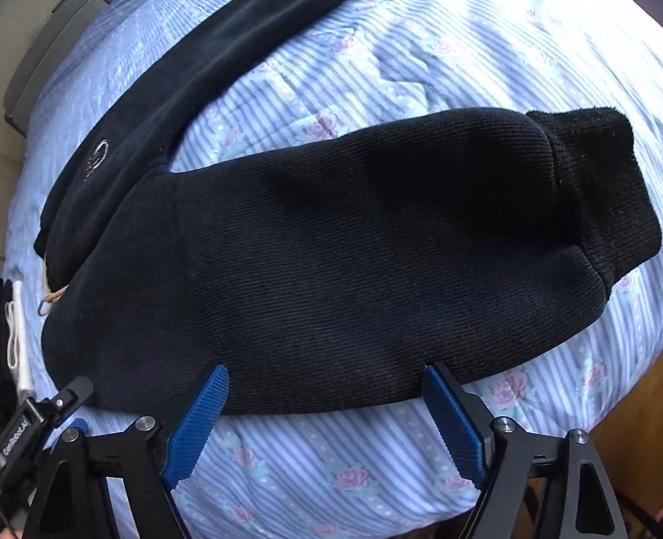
Operator: Which lies at a shorter distance from the camera: the spot at pixel [476, 187] or the spot at pixel [233, 184]? Answer in a sentence.
Robot: It looks like the spot at pixel [476, 187] is nearer.
Operator: Distance of the pants seen at [344, 259] relative to the spot at pixel [338, 246] (cm)? Answer in a sentence.
Robot: That's roughly 0.7 cm.
Operator: how far away is the spot at pixel [525, 95] from the camera in this shot
Measure in cm. Answer in a sentence.
Robot: It's about 12.2 cm away.
Operator: What depth does the camera see the spot at pixel [525, 385] at (cm)? Tell me briefly.
Robot: Roughly 11.7 cm from the viewpoint.
Operator: What distance separates the spot at pixel [415, 426] from the spot at pixel [525, 385] (cm)? Tell me briefly.
Robot: roughly 6.2 cm
